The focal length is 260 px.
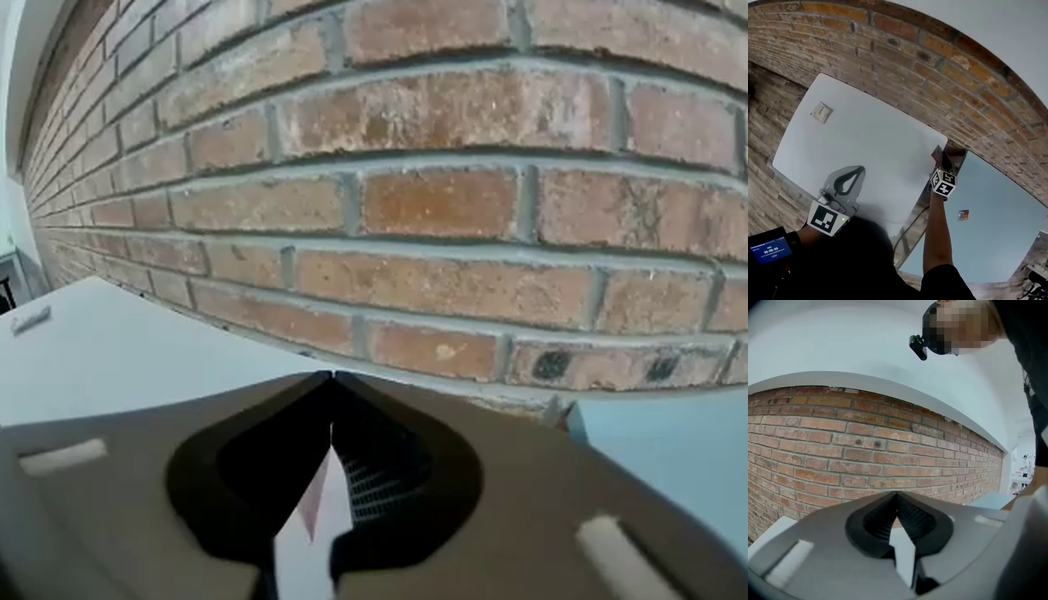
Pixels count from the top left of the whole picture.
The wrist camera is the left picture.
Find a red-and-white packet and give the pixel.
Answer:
(303, 544)

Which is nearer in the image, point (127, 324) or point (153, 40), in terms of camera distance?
point (153, 40)

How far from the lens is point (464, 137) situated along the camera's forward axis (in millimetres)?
132

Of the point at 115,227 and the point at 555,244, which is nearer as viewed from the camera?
the point at 555,244

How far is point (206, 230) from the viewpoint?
230 millimetres

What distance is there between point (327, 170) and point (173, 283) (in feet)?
0.95

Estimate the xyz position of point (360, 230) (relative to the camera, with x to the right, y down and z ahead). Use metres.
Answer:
(-0.009, -0.050, 0.180)

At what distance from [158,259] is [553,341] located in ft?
1.50

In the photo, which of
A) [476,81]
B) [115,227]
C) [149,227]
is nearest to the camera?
[476,81]

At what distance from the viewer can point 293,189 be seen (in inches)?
7.07

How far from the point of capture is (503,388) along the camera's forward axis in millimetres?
207

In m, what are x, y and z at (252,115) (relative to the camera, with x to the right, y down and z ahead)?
(-0.095, -0.146, 0.158)

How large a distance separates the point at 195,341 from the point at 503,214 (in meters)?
0.34

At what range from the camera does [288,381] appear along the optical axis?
0.10 m

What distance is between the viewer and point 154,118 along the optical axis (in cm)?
18.4

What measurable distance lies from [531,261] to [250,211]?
222mm

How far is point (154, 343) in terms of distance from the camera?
25.6cm

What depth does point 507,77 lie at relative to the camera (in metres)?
0.11
